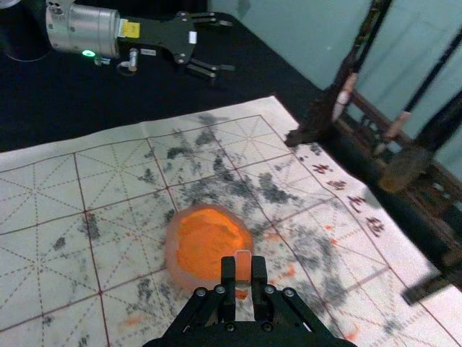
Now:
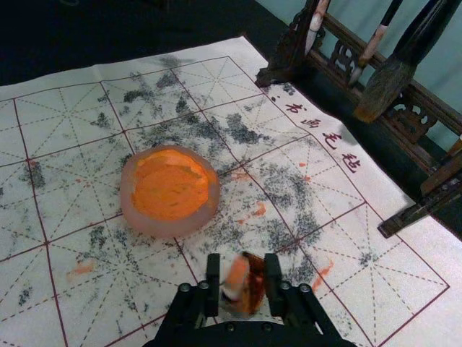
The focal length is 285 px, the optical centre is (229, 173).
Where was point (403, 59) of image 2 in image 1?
[427, 147]
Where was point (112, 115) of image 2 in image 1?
[157, 171]
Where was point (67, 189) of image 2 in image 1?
[118, 242]
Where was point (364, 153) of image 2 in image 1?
[388, 218]
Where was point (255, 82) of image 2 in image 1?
[284, 142]
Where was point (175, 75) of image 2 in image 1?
[212, 133]
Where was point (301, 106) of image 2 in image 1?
[327, 167]
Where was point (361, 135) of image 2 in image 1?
[384, 199]
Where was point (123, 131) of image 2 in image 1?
[167, 187]
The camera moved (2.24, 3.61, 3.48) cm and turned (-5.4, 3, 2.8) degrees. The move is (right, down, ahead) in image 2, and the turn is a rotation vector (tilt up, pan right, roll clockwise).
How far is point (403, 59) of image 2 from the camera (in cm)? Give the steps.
Same point in image 1: (427, 147)
Lens distortion: small
Corrected for the turn = (427, 147) rotated by (5.4, -3, -2.8) degrees = (406, 112)
Disparity in y = 112 − 59 = 53 px
Pixels from centre = 112 − 173 = -61 px
Depth = (focal length × move down − pixels from centre × move ahead) ÷ disparity = (285 × 3.61 − (-61) × 3.48) ÷ 53 = (1028.85 − (-212.28)) ÷ 53 = 1241.13 ÷ 53 = 23.4 cm
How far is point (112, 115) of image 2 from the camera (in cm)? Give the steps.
Same point in image 1: (157, 171)
Lens distortion: small
Corrected for the turn = (157, 171) rotated by (5.4, -3, -2.8) degrees = (140, 148)
Disparity in y = 148 − 115 = 33 px
Pixels from centre = 148 − 173 = -25 px
Depth = (focal length × move down − pixels from centre × move ahead) ÷ disparity = (285 × 3.61 − (-25) × 3.48) ÷ 33 = (1028.85 − (-87)) ÷ 33 = 1115.85 ÷ 33 = 33.8 cm
